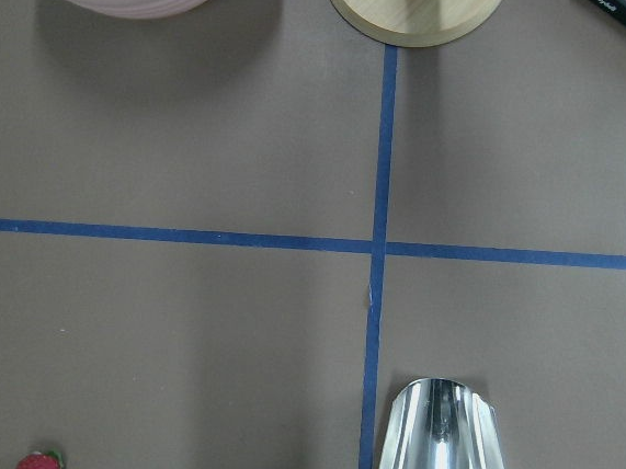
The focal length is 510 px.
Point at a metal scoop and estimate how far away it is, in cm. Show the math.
Position in the image: (441, 453)
Opposite edges: (385, 442), (498, 442)
Size in the image = 498 − 385 = 113 px
True size ≈ 8.0 cm
Distance from the camera = focal length × true size / size in the image = 510 × 8.0 / 113 = 36.1 cm
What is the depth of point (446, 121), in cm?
39.5
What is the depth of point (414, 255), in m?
0.389
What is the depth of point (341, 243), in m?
0.393
